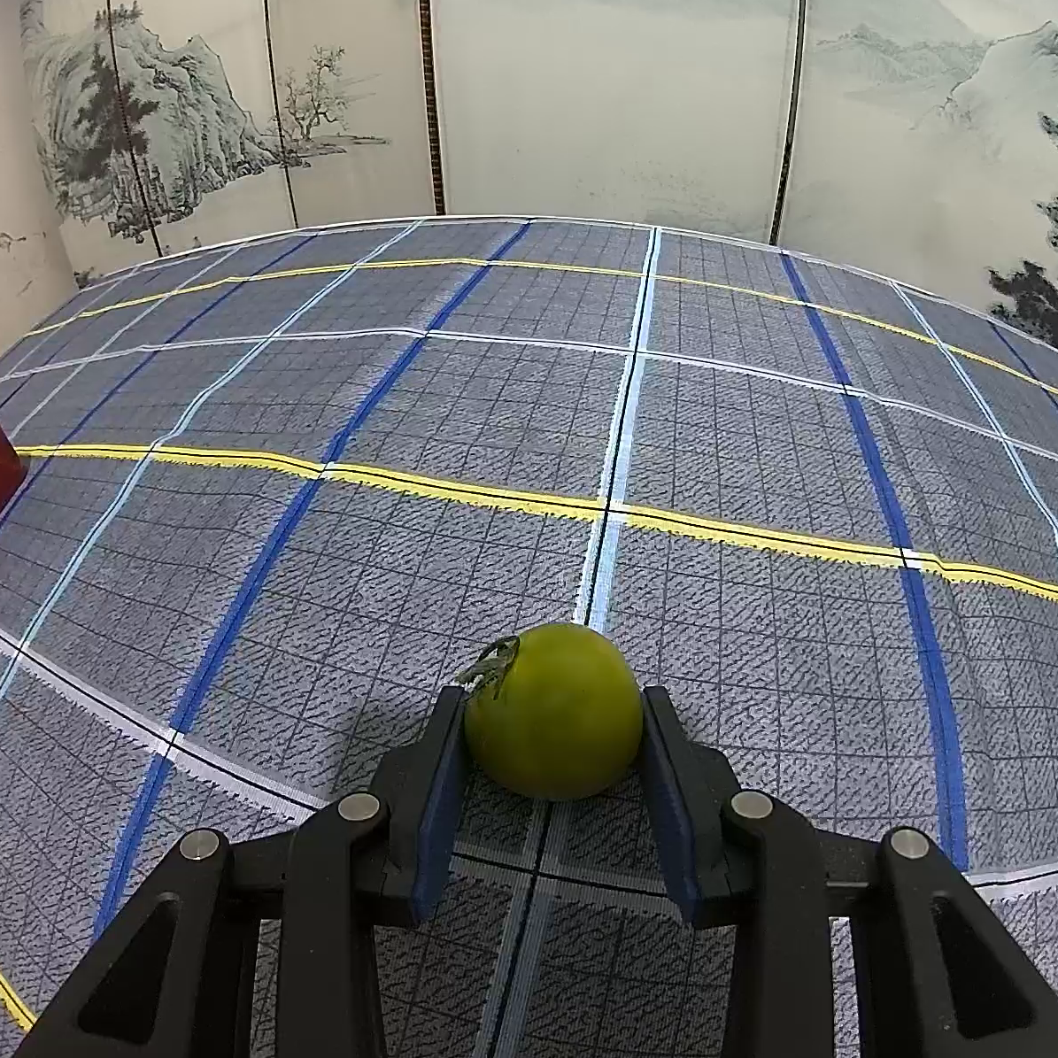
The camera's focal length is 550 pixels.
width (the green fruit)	3.5 cm
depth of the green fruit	9.7 cm
